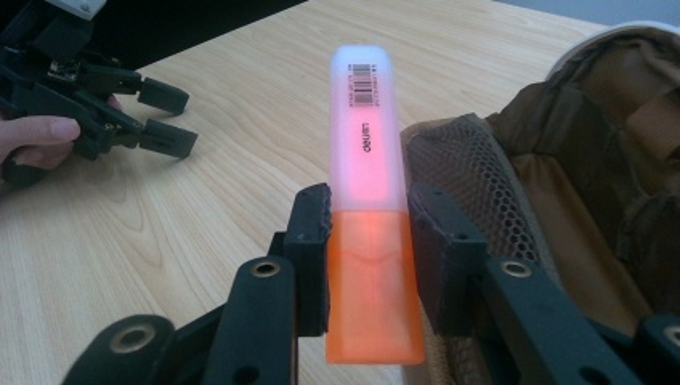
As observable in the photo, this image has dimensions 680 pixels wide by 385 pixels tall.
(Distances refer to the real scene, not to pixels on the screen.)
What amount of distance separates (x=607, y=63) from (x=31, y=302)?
0.35 m

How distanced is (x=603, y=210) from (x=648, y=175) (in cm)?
4.2

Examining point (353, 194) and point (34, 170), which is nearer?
point (353, 194)

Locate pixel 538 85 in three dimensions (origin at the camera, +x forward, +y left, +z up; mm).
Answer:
(209, -120, 64)

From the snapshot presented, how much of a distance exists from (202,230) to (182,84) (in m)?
0.23

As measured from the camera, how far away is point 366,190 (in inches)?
3.84

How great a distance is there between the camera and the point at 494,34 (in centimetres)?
40.1

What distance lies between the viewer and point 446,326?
7.7 cm

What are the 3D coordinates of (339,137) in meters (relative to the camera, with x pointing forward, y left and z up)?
(0.113, 0.000, 0.018)

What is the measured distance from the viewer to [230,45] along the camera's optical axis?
17.64 inches

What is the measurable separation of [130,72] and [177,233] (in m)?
0.17

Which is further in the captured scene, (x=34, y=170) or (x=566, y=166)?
(x=34, y=170)

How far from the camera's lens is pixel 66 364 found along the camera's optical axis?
185 mm

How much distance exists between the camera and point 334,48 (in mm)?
412

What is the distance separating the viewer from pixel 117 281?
0.718ft

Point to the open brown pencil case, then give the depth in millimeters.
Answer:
(579, 183), 204 millimeters

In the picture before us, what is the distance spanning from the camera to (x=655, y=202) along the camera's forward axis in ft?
0.48

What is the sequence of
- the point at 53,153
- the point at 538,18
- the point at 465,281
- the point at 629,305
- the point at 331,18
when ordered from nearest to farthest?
the point at 465,281
the point at 629,305
the point at 53,153
the point at 538,18
the point at 331,18
